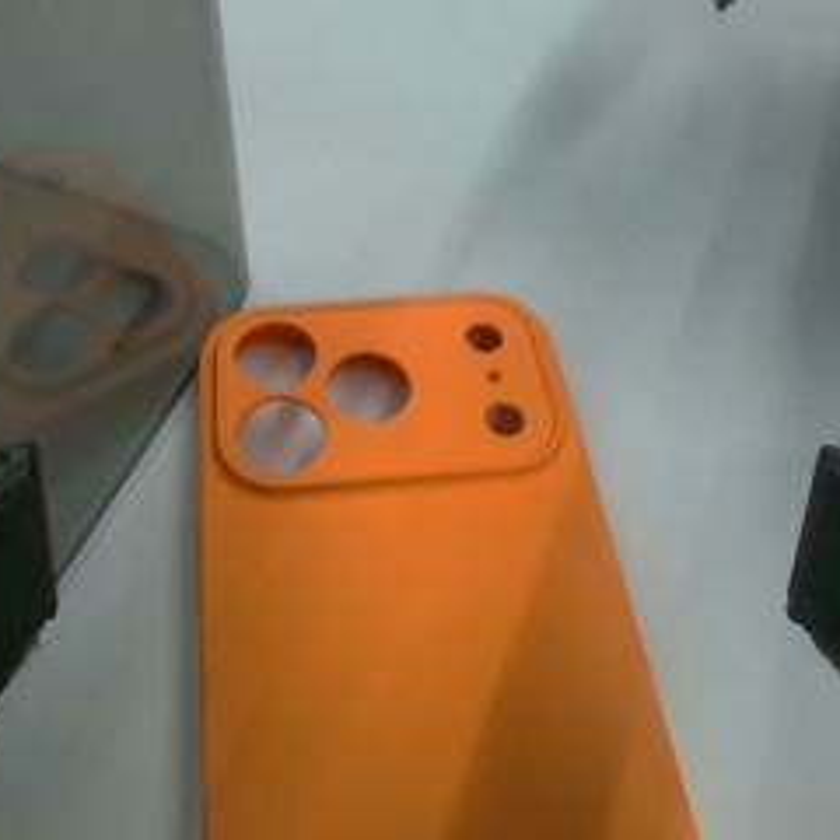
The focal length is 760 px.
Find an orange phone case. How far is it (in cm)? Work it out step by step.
Pixel: (432, 708)
Opposite edges: (200, 574), (616, 565)
Apparent size = sqrt((616 - 200)^2 + (574 - 565)^2) = 416 px
True size ≈ 7.4 cm
Depth = focal length * true size / apparent size = 760 * 7.4 / 416 = 13.5 cm
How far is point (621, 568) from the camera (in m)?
0.137
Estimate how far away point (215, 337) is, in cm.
16.1
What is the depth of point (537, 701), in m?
0.124
